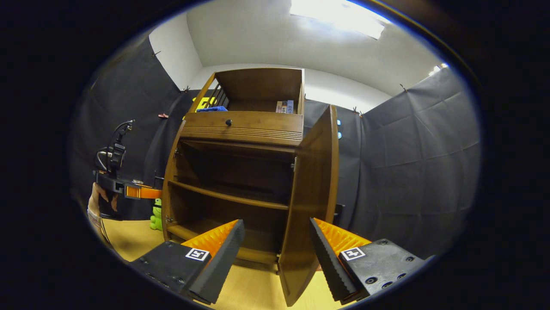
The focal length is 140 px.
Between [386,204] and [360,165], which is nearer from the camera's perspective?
[386,204]

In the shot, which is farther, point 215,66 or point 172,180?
point 215,66

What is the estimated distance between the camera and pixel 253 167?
0.85 meters

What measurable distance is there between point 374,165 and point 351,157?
23.3 centimetres

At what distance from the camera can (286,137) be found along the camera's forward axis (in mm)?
495

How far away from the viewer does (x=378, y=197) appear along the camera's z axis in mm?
751

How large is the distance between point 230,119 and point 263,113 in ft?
0.44

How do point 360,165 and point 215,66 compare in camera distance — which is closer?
point 360,165

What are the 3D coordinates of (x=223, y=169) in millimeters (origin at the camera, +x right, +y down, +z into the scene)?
(-349, 84, 853)

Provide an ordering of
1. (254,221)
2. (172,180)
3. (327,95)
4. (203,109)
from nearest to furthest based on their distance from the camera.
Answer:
(172,180), (203,109), (254,221), (327,95)

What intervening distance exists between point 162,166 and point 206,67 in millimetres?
2454

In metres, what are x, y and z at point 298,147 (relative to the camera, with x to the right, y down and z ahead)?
(0.072, -0.038, 0.456)

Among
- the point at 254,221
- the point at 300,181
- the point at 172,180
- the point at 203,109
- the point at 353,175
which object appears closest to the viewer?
the point at 300,181

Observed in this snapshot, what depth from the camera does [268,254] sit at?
493 mm

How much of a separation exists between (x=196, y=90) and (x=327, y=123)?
1534 mm

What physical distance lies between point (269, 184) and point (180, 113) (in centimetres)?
113.1

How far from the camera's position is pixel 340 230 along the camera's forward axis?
0.328 ft

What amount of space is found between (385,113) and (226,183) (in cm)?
139.2

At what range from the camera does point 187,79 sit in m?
1.68

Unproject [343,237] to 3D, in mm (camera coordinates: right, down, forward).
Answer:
(56, 75, 87)

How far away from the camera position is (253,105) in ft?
3.41

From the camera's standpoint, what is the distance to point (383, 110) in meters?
0.89

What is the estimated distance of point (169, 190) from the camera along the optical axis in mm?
481
